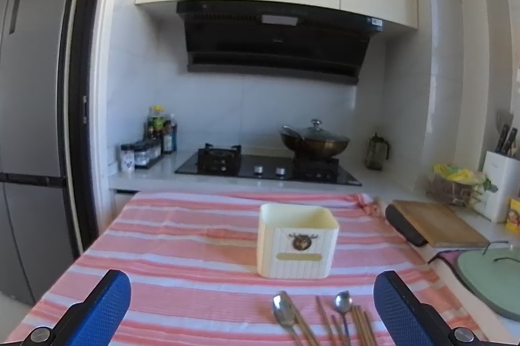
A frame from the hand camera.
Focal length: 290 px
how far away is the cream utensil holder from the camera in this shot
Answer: 22.1 inches
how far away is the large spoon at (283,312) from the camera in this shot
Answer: 18.3 inches
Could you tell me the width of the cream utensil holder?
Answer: 6.3 inches
